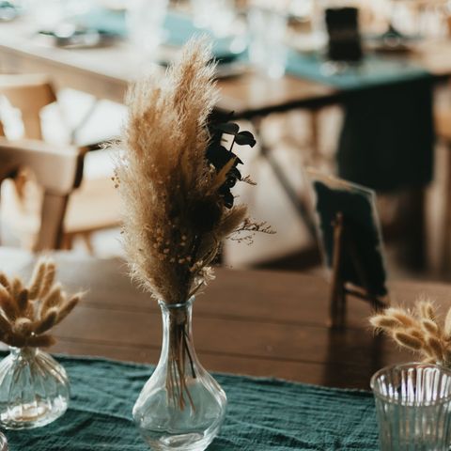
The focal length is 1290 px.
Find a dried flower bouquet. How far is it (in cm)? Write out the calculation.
Position in the image: (178, 186)
Endpoints: (178, 403), (189, 42)
Span in the image = sqrt((189 - 178)**2 + (403 - 42)**2) = 361 px
Physical span ~ 43.6 cm
Distance = focal length * physical span / span in the image = 1290 * 43.6 / 361 = 155.8 cm
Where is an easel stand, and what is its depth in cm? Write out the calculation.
Position in the image: (338, 280)
Endpoints: (340, 212), (344, 325)
Span in the image = sqrt((344 - 340)**2 + (325 - 212)**2) = 113 px
Physical span ~ 16.7 cm
Distance = focal length * physical span / span in the image = 1290 * 16.7 / 113 = 190.6 cm
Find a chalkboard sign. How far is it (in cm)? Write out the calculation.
Position in the image: (349, 239)
Endpoints: (333, 177), (374, 306)
Span in the image = sqrt((374 - 333)**2 + (306 - 177)**2) = 135 px
Physical span ~ 19.9 cm
Distance = focal length * physical span / span in the image = 1290 * 19.9 / 135 = 190.2 cm
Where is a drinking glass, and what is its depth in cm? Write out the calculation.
Position in the image: (268, 40)
Endpoints: (263, 7), (272, 77)
Span in the image = sqrt((272 - 263)**2 + (77 - 7)**2) = 71 px
Physical span ~ 17.2 cm
Distance = focal length * physical span / span in the image = 1290 * 17.2 / 71 = 312.5 cm
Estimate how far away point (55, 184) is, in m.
2.183
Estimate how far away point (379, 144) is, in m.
3.202
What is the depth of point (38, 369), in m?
1.711
